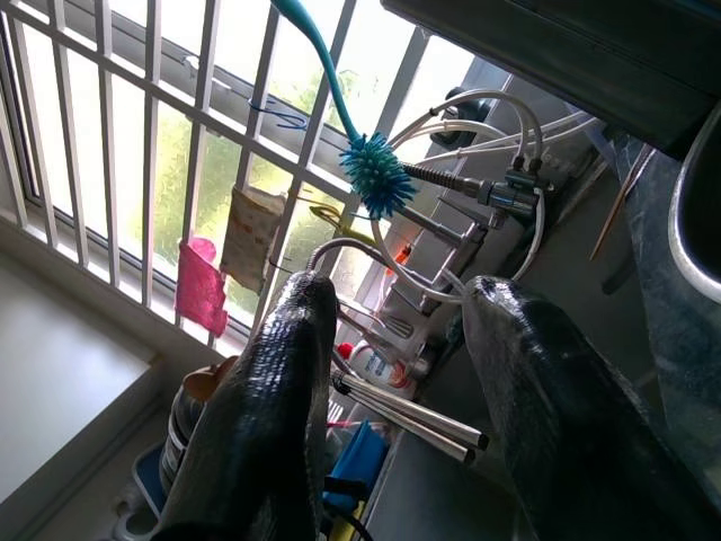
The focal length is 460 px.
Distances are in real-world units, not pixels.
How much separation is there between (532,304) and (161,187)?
1.039 m

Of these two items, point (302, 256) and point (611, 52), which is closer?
point (611, 52)

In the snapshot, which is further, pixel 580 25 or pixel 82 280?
pixel 82 280

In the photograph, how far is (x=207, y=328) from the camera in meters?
1.072

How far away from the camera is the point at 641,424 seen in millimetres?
58

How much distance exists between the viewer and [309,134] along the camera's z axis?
27.99 inches

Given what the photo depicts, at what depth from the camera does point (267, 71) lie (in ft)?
2.279

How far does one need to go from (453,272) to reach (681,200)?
1.458ft

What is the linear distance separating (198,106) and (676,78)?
716mm

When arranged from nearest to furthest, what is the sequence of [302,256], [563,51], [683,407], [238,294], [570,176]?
[683,407] < [563,51] < [570,176] < [302,256] < [238,294]

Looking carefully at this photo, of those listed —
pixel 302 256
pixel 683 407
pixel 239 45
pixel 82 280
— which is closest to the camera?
pixel 683 407

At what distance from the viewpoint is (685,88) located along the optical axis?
25.8 centimetres

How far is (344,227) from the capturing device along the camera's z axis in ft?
2.487

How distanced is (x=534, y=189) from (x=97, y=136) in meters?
0.948

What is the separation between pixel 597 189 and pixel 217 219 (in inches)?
28.47

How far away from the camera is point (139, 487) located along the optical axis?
1193mm

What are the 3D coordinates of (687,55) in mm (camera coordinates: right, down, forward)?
(185, -117, 247)

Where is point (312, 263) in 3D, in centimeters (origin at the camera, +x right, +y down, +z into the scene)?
(-7.0, -0.2, 67.1)

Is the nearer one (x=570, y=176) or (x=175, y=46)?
(x=570, y=176)

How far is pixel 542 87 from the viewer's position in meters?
0.310

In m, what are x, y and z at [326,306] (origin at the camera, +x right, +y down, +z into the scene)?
(-0.006, 0.008, 0.087)

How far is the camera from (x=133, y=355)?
3.996ft

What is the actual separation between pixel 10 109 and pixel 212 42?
2.180 ft
